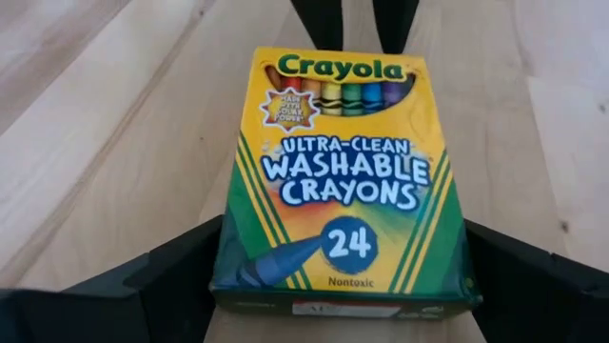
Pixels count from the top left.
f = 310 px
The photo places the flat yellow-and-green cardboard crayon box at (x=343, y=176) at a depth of 10 cm.
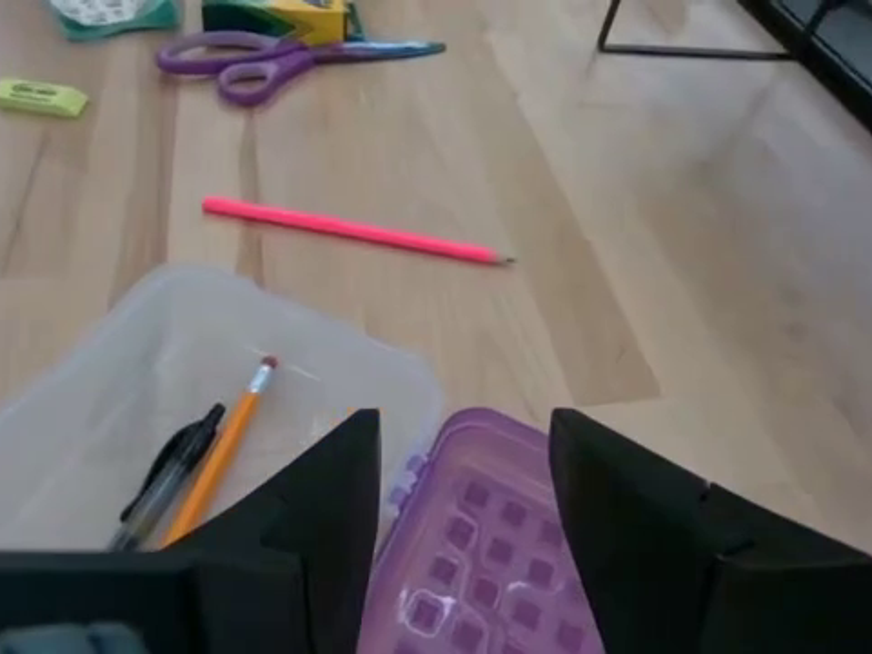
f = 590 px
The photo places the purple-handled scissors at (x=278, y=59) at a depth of 40 cm.
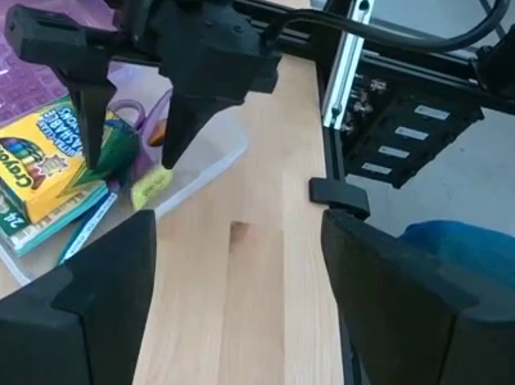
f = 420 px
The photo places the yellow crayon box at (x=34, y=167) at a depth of 29 cm.
